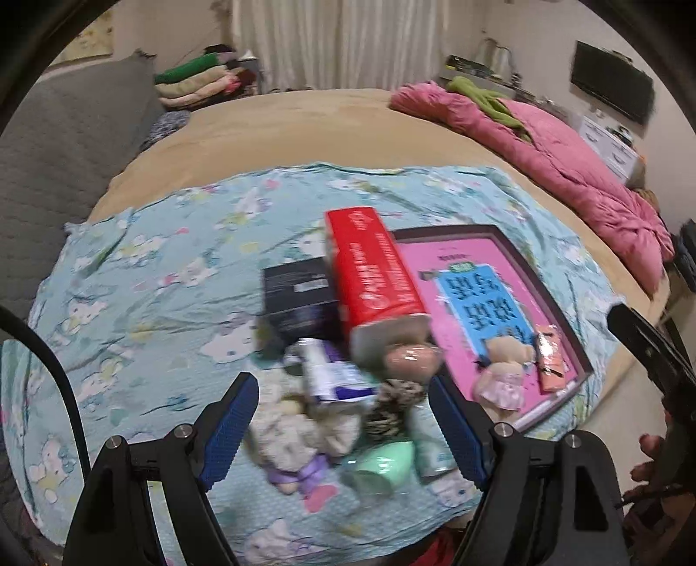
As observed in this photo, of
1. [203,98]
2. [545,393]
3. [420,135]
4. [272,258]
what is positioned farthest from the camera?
[203,98]

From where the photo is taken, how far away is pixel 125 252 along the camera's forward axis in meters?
0.382

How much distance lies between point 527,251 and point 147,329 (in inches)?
24.37

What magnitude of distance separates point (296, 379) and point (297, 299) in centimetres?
7.8

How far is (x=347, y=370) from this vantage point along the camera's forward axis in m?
0.227

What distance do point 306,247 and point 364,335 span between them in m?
0.221

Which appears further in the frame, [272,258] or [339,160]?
[339,160]

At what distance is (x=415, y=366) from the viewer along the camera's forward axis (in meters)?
0.229

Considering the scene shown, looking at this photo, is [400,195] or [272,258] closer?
[272,258]

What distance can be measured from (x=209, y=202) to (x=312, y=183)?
21.8 centimetres

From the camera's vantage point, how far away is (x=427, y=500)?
0.660 feet

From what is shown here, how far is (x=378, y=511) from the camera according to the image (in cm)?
19.5

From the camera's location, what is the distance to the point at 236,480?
201mm

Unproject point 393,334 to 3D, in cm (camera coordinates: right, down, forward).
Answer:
(4.3, 2.7, 23.6)

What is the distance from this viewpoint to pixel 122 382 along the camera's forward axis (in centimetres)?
24.1

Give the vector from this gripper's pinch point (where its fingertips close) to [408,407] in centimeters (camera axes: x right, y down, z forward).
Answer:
(5.5, 5.5, 8.7)

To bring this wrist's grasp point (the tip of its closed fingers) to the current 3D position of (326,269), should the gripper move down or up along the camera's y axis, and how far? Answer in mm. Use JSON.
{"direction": "up", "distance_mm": 72}

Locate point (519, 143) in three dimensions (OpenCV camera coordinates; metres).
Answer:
(0.592, -0.547, 0.642)

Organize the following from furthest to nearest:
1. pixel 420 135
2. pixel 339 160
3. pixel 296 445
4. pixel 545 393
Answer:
pixel 420 135 → pixel 339 160 → pixel 545 393 → pixel 296 445

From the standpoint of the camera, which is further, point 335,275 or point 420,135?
point 420,135

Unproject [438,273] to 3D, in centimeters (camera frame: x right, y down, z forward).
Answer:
(13.3, -4.4, 36.3)

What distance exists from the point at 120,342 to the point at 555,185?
3.557 ft

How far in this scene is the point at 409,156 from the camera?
622 millimetres

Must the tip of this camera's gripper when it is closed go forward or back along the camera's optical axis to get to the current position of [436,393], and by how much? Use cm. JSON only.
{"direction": "back", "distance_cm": 2.6}

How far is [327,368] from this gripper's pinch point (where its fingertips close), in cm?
10.0

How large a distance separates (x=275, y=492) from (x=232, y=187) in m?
0.550

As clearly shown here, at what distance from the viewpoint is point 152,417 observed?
22.3 centimetres
